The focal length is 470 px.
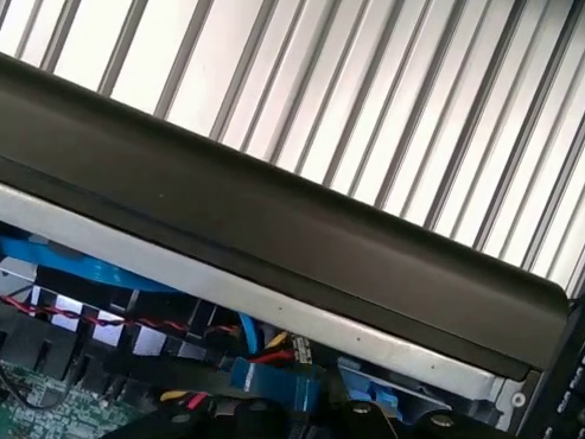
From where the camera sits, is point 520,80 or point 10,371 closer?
point 10,371

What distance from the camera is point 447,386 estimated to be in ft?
0.53

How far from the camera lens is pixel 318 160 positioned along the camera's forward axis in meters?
0.33

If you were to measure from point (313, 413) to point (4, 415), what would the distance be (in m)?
0.26

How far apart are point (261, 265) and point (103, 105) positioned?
0.237 feet

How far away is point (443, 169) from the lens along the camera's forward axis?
1.138 ft

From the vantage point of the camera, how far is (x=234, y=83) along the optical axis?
0.32 m

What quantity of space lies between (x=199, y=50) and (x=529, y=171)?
25.3 centimetres

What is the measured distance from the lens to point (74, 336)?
215mm

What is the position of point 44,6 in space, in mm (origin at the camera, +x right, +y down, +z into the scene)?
(-164, -141, 304)

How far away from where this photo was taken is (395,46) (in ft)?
1.11

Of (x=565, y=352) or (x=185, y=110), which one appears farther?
(x=565, y=352)

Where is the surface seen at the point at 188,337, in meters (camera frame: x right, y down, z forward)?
(-0.048, 0.055, 0.212)

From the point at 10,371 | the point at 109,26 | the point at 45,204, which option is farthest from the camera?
the point at 109,26

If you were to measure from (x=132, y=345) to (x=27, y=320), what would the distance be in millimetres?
51

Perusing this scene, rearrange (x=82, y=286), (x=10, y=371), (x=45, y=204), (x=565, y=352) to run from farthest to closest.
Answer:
(x=565, y=352), (x=10, y=371), (x=82, y=286), (x=45, y=204)

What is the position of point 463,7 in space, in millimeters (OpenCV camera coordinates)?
(121, -150, 345)

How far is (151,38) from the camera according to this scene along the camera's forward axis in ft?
1.03

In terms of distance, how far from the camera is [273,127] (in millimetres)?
329

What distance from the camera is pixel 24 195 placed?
0.14 metres

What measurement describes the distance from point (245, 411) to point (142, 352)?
130mm

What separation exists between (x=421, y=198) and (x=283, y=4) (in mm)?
167

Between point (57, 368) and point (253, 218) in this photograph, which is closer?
point (253, 218)
